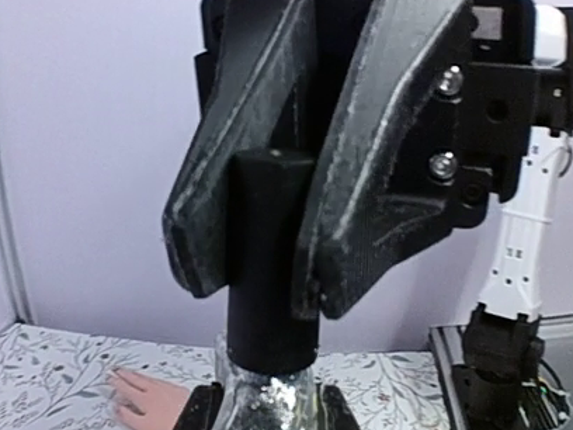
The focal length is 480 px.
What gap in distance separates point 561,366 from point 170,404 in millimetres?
518

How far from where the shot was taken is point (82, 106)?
0.685m

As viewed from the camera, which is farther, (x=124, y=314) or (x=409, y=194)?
(x=124, y=314)

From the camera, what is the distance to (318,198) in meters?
0.065

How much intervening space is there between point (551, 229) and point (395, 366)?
12.26 inches

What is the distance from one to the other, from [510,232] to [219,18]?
1.365 feet

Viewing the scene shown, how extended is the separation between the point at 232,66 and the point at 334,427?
68 mm

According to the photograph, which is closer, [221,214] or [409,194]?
[221,214]

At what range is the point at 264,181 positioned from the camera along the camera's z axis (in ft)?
0.223

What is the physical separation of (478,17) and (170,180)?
2.060 feet

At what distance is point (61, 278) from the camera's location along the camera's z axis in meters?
0.782

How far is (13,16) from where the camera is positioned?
0.655m

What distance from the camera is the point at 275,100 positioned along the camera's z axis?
8.6 centimetres

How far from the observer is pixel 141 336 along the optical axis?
31.25 inches

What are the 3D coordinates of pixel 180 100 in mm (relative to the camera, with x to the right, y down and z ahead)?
(-153, -164, 666)

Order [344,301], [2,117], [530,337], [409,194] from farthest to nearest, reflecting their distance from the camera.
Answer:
[2,117], [530,337], [409,194], [344,301]

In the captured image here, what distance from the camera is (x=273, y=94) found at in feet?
0.280

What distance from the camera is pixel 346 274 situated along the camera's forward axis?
0.211 feet

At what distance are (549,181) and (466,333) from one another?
178 millimetres

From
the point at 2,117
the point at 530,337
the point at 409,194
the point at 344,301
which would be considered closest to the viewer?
the point at 344,301

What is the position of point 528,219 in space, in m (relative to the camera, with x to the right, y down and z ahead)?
(0.243, 0.010, 0.440)

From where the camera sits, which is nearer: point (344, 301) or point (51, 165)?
point (344, 301)

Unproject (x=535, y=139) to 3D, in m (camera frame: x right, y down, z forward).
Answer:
(0.249, -0.069, 0.430)
